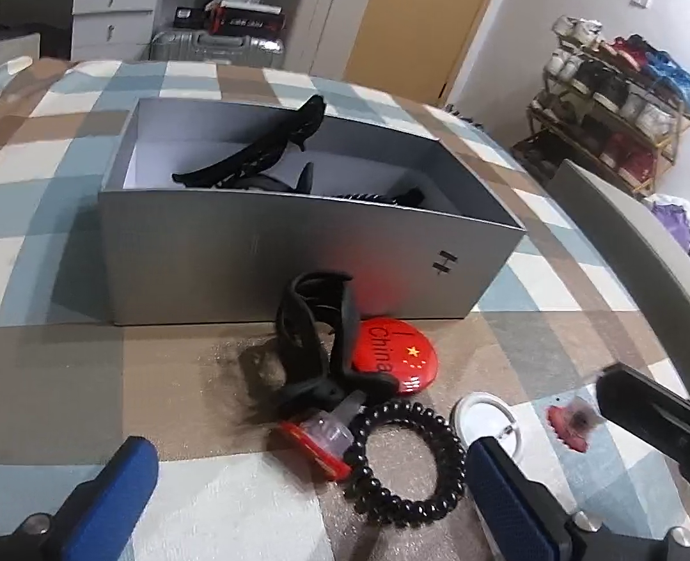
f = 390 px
Compared with the spot at pixel <384, 533>, is the spot at pixel <146, 156> closer to the camera? Reply YES or NO. NO
Which sits closer to the camera, the spot at pixel <636, 367> or the spot at pixel <243, 350>, in this frame? The spot at pixel <243, 350>
If I'm looking through this camera, how far away is the spot at pixel <153, 203>? Spell it out. Eleven centimetres
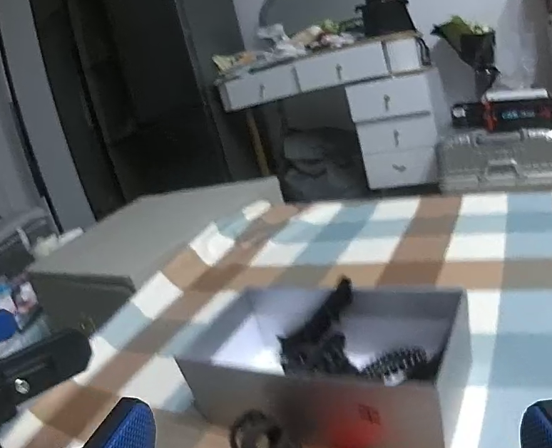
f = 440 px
Compared with the spot at pixel <218, 287>, is the spot at pixel <259, 152> closer to the camera? Reply YES or NO. NO
Which sits closer to the camera, the spot at pixel <359, 442> or the spot at pixel <399, 3>, in this frame? The spot at pixel <359, 442>
If I'm looking through this camera, how far away is the spot at pixel <359, 357>? Spell it out. Thirty-two centimetres
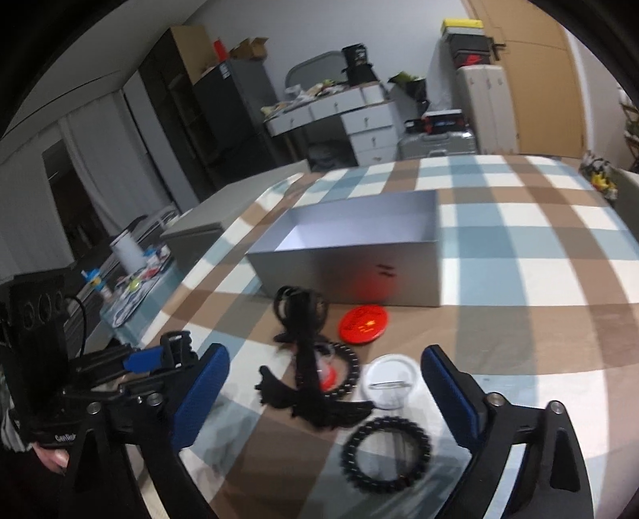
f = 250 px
Compared with the spot at pixel <425, 422>, is the spot at pixel <447, 142> closer to the camera? Reply YES or NO. NO
Which sits closer to the camera, the spot at pixel <189, 137> or the spot at pixel <518, 175>, in this frame? The spot at pixel <518, 175>
If I'm looking through this camera, how far away is the spot at pixel <276, 445>? Spell it out. Thirteen centimetres
